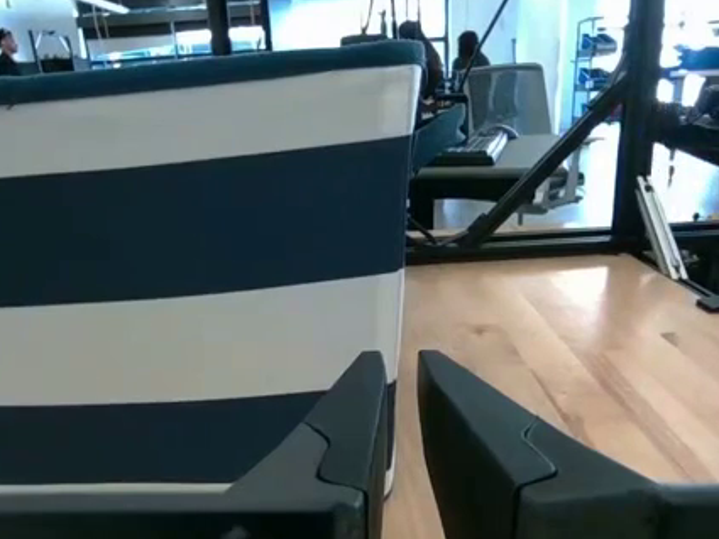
distance from camera to the spot at column 540, row 141 (m): 1.33
nearest to cam (the spot at column 296, row 333|the spot at column 579, row 41): spot at column 296, row 333
the spot at column 295, row 348 depth estimate (m): 0.25
the spot at column 528, row 440 depth (from camera) (m): 0.07
camera-to-spot at column 665, row 335 distance (m): 0.53
the spot at column 579, row 41 distance from the spot at column 296, row 333 (m): 4.02
the spot at column 530, row 90 distance from viewpoint (m): 2.49
